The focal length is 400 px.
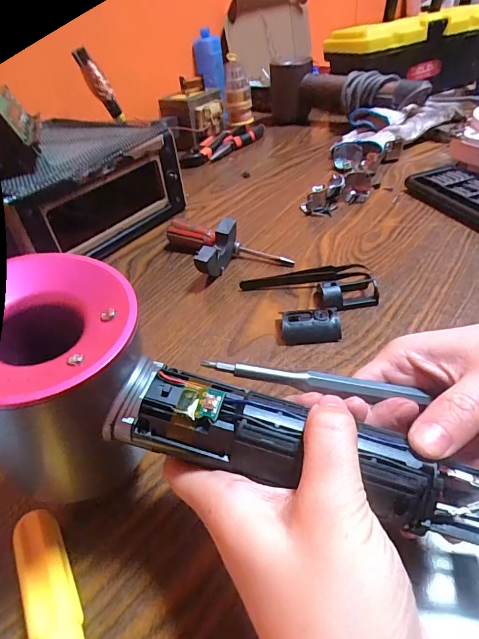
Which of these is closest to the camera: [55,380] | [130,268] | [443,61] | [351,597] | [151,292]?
[351,597]

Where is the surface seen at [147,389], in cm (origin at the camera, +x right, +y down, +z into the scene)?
(-3.7, 2.9, 16.0)

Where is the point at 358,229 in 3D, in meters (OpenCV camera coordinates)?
(0.126, -0.095, 0.419)

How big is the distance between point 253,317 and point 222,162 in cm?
36.9

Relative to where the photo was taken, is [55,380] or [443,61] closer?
[55,380]

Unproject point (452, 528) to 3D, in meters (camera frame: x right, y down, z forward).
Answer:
(0.080, 0.079, 0.149)

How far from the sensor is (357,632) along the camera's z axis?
0.101 meters

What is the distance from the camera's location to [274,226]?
1.438 ft

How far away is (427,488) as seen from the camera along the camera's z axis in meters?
0.141

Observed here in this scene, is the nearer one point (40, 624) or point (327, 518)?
point (327, 518)

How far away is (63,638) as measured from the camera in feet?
0.514

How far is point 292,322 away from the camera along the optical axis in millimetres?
296

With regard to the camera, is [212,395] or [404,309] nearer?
[212,395]

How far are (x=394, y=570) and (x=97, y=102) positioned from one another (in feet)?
2.127

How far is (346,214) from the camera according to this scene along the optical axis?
44.8 cm

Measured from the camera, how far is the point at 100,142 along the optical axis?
1.340ft

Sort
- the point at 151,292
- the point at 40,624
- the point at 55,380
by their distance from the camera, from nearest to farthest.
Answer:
the point at 55,380 → the point at 40,624 → the point at 151,292

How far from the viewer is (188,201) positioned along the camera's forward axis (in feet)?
1.691

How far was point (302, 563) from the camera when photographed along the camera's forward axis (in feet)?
0.372

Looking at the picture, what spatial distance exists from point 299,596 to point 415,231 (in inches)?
14.66

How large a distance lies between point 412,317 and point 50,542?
0.272 metres

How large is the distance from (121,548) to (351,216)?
38.4cm

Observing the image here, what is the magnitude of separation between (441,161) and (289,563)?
57.1 cm
